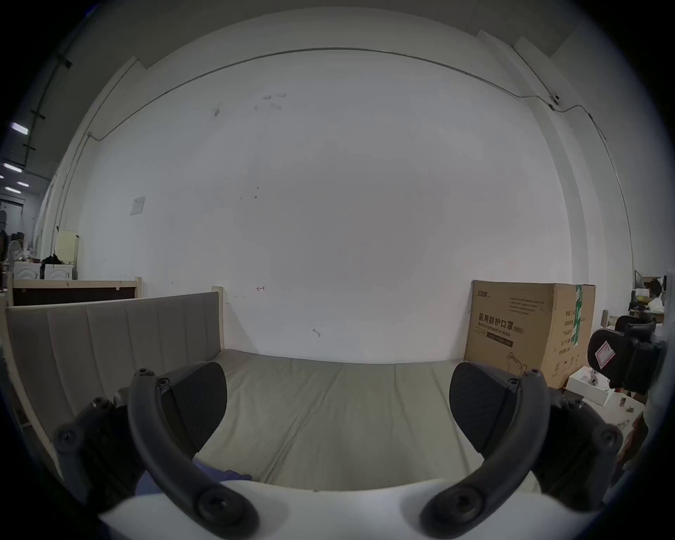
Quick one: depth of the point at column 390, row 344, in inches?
41.1 in.
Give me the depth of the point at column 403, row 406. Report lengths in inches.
23.9 in.
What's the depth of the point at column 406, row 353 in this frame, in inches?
40.9 in.
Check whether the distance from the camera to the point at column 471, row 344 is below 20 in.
No.
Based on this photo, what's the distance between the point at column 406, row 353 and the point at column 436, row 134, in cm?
143.8 cm.
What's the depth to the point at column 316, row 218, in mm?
1077 mm.
